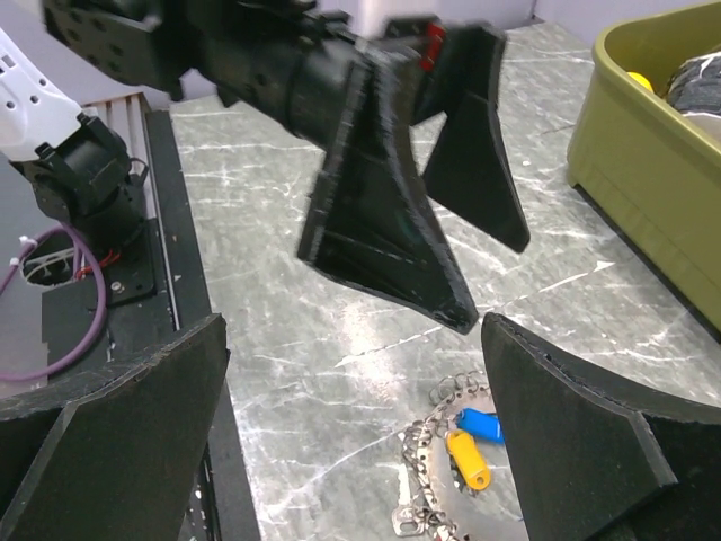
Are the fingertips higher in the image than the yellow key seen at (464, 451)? Yes.
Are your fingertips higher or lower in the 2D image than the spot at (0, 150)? The fingertips are lower in the 2D image.
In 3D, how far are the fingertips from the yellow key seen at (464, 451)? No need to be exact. My estimate: 27 centimeters.
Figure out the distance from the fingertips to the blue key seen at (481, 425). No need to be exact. 28 centimeters from the fingertips.
